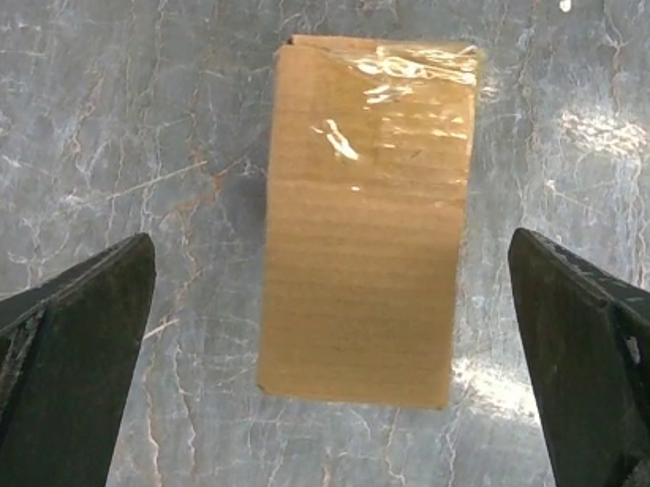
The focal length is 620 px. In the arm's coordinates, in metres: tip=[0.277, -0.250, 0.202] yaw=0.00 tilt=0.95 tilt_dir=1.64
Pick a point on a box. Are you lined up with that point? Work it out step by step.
Box: at (372, 116)
Going straight down, the gripper lands at: (334, 245)
Error right in the image: about 0.010 m
Error up in the image: about 0.033 m
Image right, in the arm's axes = (cos(yaw), sin(yaw)) = (cos(0.00), sin(0.00)) = (1.000, 0.000)
Image up, in the arm's axes = (-sin(yaw), cos(yaw)) = (0.000, 1.000)
Move = error right * image right + error up * image up = 0.010 * (1.000, 0.000) + 0.033 * (0.000, 1.000) = (0.010, 0.033) m
New position = tip + move = (0.277, -0.250) + (0.010, 0.033) = (0.287, -0.217) m
Length of the move = sqrt(0.010^2 + 0.033^2) = 0.034 m
Lined up (within 0.02 m)? 0.034 >= 0.02, so no
